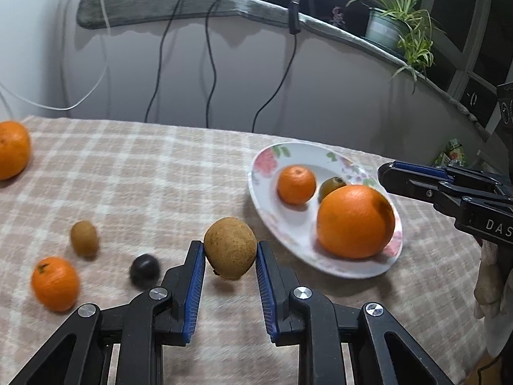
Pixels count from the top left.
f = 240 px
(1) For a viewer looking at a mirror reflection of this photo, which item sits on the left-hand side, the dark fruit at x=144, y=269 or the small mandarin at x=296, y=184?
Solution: The small mandarin.
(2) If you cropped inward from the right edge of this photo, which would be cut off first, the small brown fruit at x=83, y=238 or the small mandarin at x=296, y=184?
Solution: The small mandarin.
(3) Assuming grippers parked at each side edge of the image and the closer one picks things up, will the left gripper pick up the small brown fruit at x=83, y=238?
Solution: Yes.
